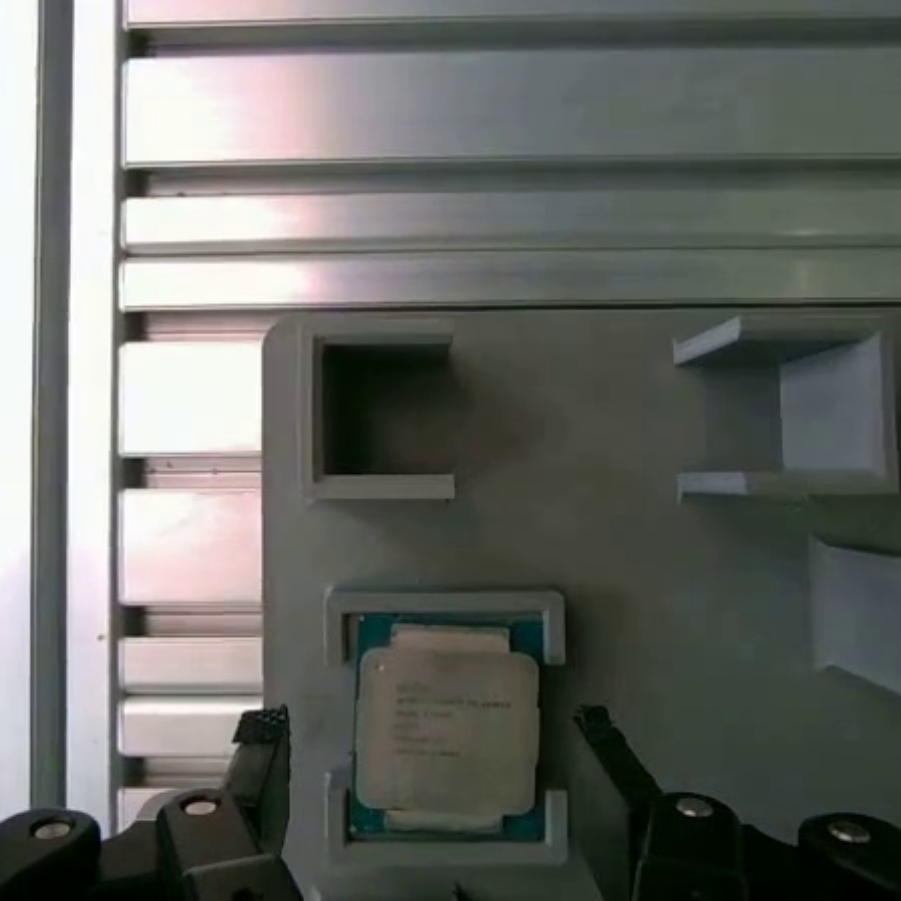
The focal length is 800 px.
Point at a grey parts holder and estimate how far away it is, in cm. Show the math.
Location: (819, 373)
Opposite edges: (783, 319), (788, 498)
Size in the image = sqrt((788 - 783)^2 + (498 - 319)^2) = 179 px
Real size ≈ 3.8 cm
Distance = focal length * real size / size in the image = 800 * 3.8 / 179 = 17.0 cm
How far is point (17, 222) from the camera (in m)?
0.219
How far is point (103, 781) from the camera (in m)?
0.212
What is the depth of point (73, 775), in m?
0.212
